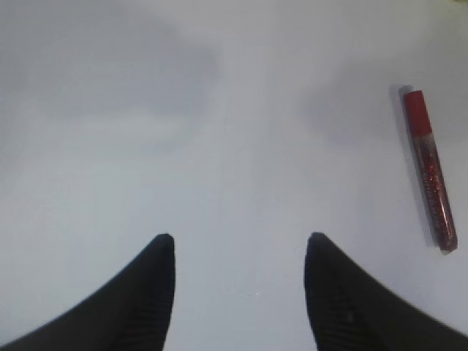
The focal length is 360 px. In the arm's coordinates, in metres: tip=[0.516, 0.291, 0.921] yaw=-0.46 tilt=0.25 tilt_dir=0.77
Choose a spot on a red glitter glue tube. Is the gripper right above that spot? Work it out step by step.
Red glitter glue tube: at (426, 153)
Where the gripper would land: (220, 179)
Offset right in the image ~ 0.153 m
Offset up in the image ~ 0.021 m
Image right, in the arm's axes = (cos(yaw), sin(yaw)) = (cos(-0.46), sin(-0.46)) = (0.896, -0.444)
Image up, in the arm's axes = (-sin(yaw), cos(yaw)) = (0.444, 0.896)
Move = offset right * image right + offset up * image up = 0.153 * (0.896, -0.444) + 0.021 * (0.444, 0.896) = (0.146, -0.049) m
New position = tip + move = (0.516, 0.291) + (0.146, -0.049) = (0.662, 0.242) m
Length of the move = sqrt(0.146**2 + (-0.049)**2) = 0.154 m
Lined up (within 0.02 m)? 0.154 >= 0.02, so no
